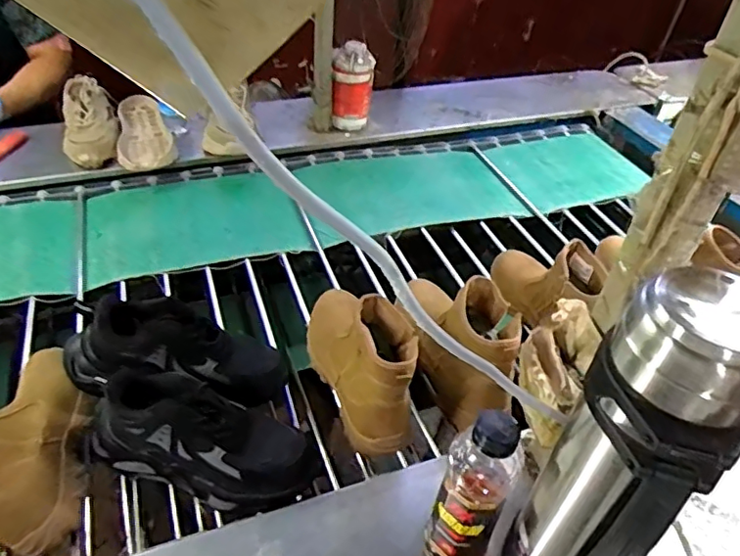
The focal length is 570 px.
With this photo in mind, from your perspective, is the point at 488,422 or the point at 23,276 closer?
the point at 488,422

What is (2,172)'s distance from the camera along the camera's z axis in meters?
1.031

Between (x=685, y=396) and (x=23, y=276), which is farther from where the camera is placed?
(x=23, y=276)

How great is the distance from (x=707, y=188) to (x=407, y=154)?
91.5cm

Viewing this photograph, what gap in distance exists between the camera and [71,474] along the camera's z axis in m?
0.651

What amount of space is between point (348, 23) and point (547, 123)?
56.3cm

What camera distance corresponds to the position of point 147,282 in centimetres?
93.9

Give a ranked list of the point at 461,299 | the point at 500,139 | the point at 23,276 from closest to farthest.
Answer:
the point at 461,299, the point at 23,276, the point at 500,139

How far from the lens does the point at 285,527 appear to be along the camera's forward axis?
63.3 centimetres

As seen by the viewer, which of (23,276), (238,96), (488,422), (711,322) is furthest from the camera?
(238,96)

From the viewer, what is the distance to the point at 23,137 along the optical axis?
1024 mm

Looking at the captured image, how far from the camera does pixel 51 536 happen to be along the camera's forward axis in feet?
1.998

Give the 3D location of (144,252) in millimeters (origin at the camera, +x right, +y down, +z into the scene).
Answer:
(-376, -43, 949)

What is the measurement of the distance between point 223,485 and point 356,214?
56.9 cm

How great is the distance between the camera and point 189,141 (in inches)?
45.49

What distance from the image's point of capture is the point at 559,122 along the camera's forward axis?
1.485 meters

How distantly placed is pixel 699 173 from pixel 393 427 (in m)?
0.453

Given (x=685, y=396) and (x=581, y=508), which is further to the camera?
(x=581, y=508)

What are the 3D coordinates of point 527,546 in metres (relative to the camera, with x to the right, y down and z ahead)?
(0.157, 0.269, 0.569)

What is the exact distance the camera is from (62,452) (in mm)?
652

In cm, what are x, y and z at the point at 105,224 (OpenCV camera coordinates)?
(-45.6, -9.2, 97.9)

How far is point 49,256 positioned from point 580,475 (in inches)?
32.04

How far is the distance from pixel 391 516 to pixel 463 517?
0.425 ft
